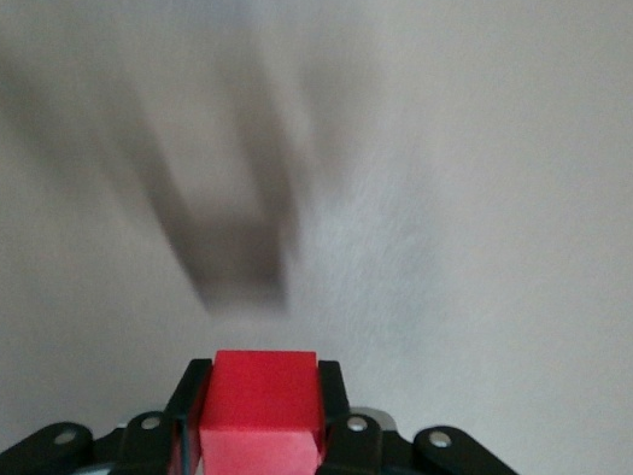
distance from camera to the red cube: 12.3 cm.
